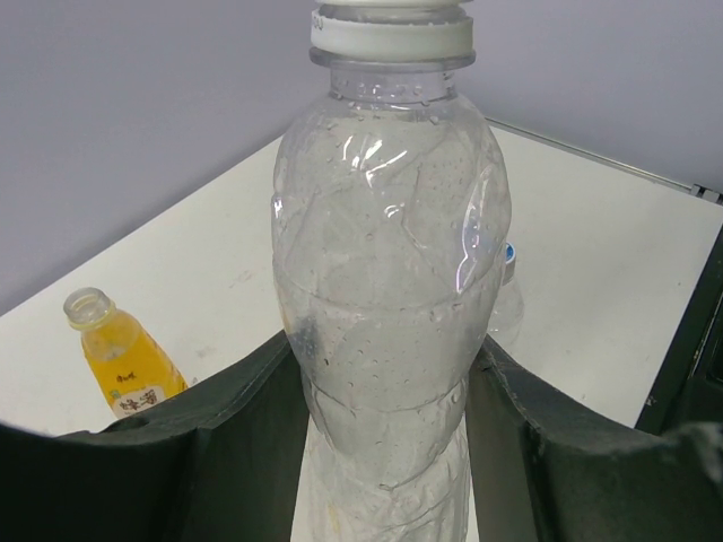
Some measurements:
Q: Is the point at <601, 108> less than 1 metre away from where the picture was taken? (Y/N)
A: Y
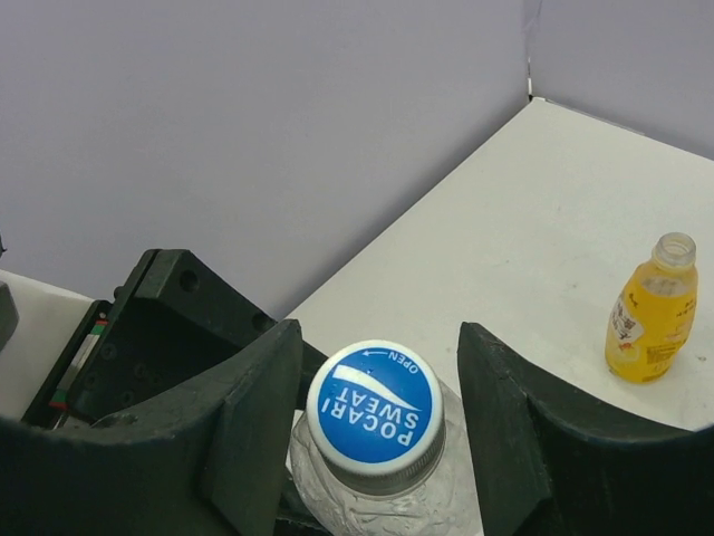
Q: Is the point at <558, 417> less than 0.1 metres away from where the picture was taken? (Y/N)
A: Y
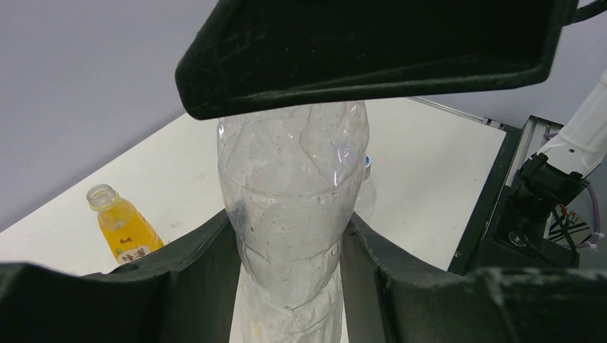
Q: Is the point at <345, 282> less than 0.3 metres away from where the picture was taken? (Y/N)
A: Y
